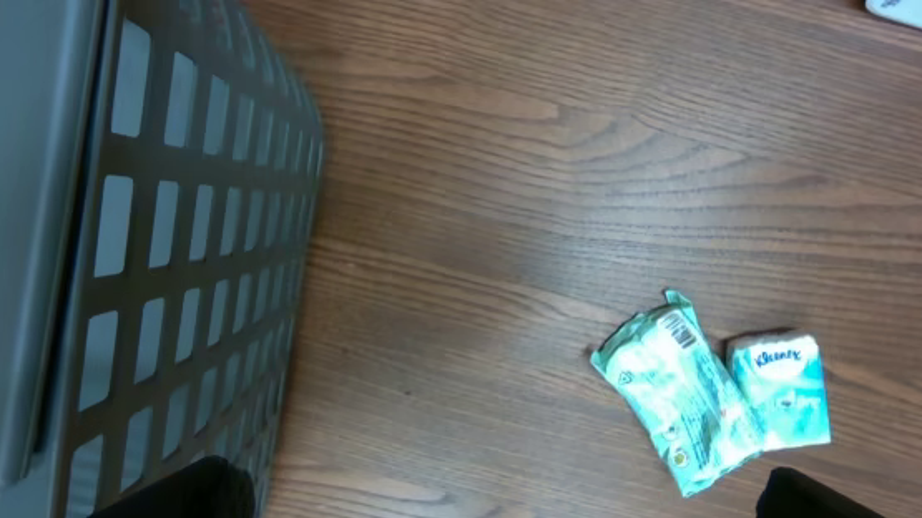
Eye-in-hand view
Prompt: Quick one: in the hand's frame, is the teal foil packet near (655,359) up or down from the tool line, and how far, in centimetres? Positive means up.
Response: -12.0

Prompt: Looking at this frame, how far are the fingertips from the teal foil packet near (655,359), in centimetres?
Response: 28.1

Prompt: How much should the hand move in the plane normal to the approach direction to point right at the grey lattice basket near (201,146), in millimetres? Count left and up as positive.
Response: (96, 41)

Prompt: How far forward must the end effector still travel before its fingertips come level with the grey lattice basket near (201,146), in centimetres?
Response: 10.5

